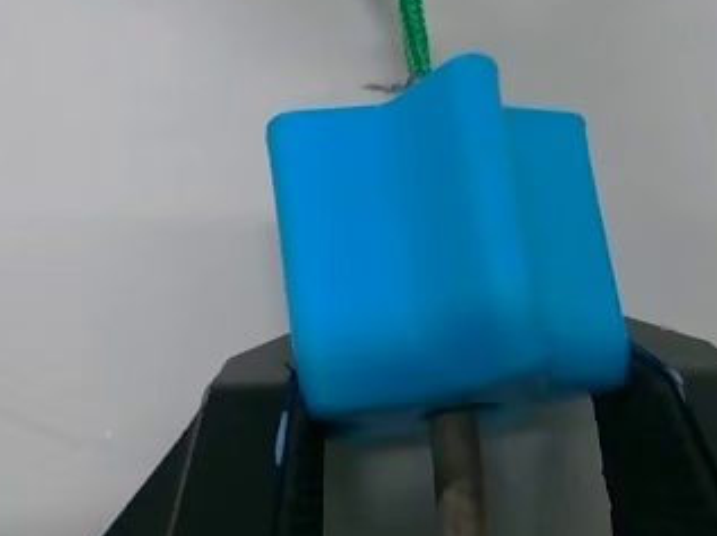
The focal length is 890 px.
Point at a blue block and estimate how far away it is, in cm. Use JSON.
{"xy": [444, 238], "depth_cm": 7.6}
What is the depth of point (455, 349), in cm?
7.4
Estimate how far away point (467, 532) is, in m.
0.085
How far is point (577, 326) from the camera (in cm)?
7.9
